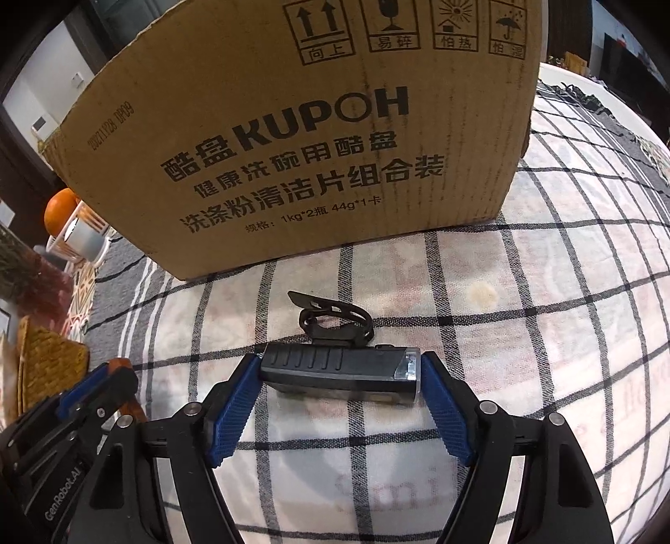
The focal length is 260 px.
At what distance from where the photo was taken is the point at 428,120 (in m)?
0.08

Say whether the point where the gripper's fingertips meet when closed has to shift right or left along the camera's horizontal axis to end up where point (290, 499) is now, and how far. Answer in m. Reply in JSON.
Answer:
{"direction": "left", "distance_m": 0.027}

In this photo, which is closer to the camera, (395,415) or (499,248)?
(395,415)

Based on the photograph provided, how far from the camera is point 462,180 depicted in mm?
107

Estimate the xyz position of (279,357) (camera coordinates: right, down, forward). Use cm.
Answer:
(-2.7, 3.1, 11.0)

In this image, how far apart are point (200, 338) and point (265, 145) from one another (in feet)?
0.42

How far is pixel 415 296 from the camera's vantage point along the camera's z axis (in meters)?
0.13

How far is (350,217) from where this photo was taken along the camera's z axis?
130 mm

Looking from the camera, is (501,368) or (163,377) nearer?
(501,368)

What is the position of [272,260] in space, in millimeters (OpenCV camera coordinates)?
(-44, -18, 166)

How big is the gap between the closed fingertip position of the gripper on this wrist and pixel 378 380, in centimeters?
3.6

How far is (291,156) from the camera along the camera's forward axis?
0.09 meters

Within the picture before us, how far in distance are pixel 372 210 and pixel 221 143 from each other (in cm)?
7.8

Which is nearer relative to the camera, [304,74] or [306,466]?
[304,74]

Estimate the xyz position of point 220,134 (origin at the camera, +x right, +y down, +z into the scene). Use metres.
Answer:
(-0.044, -0.057, 0.076)

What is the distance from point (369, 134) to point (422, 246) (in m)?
0.08

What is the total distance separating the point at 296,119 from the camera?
0.08m

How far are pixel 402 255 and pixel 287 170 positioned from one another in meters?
0.08

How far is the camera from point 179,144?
75mm

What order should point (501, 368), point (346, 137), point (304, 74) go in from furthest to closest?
1. point (501, 368)
2. point (346, 137)
3. point (304, 74)

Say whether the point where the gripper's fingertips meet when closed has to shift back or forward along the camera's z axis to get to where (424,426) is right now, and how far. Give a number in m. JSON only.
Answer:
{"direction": "back", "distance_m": 0.024}

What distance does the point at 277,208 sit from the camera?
118 mm

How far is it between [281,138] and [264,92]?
0.02m

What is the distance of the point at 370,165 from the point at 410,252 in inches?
2.48

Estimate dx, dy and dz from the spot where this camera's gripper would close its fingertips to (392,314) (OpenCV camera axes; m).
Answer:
(0.027, -0.023, 0.004)

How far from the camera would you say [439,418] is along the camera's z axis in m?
0.08

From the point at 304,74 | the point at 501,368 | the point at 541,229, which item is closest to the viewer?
the point at 304,74
